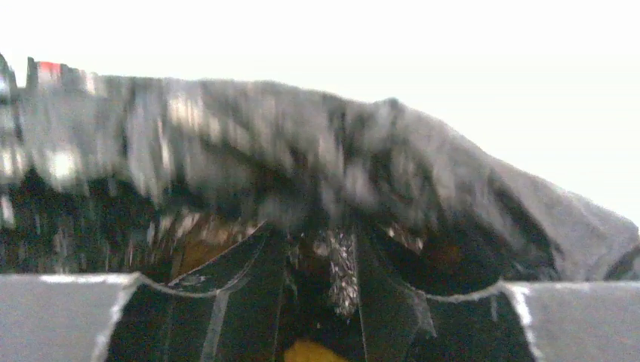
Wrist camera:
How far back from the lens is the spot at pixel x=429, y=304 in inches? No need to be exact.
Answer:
2 in.
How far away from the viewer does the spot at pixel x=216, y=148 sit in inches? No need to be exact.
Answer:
6 in.
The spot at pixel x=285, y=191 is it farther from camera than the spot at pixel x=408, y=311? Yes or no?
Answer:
Yes.
